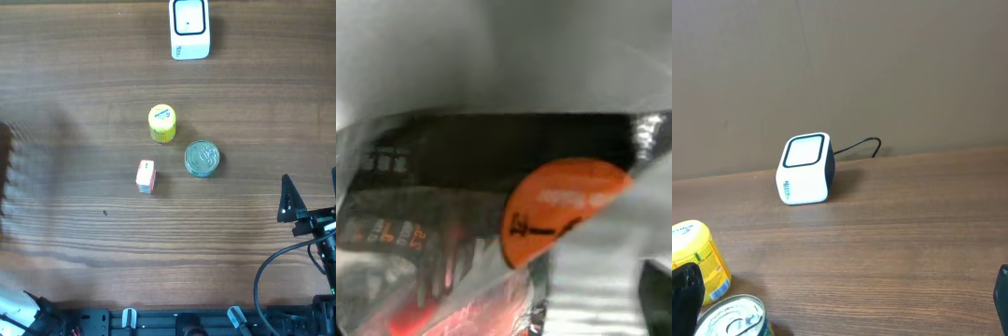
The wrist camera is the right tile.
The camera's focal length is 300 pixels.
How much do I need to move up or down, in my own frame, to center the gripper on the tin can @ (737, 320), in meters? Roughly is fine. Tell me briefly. Target offset 0.18 meters down.
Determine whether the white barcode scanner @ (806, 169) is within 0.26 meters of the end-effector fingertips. no
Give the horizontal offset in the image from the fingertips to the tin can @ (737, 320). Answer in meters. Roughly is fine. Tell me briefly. For the tin can @ (737, 320): 0.11 meters to the left.
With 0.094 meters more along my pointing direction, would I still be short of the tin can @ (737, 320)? yes
